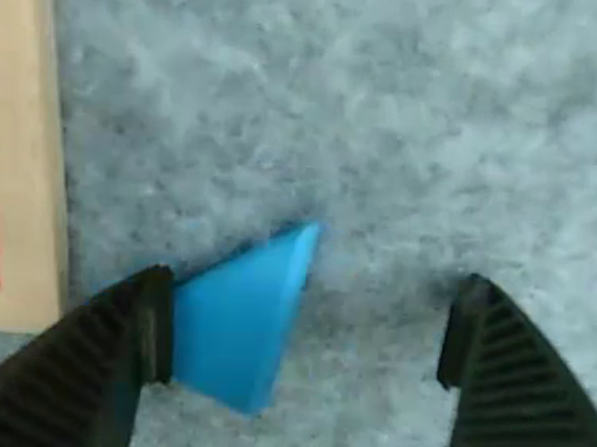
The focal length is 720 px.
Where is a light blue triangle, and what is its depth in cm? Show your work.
Location: (242, 312)
Opposite edges: (177, 286), (291, 321)
Size in the image = √((291 - 177)² + (321 - 286)²) = 119 px
Real size ≈ 1.9 cm
Distance from the camera = focal length × real size / size in the image = 720 × 1.9 / 119 = 11.5 cm
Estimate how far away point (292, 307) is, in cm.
11.1
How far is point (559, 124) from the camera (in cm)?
10.1
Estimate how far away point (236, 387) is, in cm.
11.7
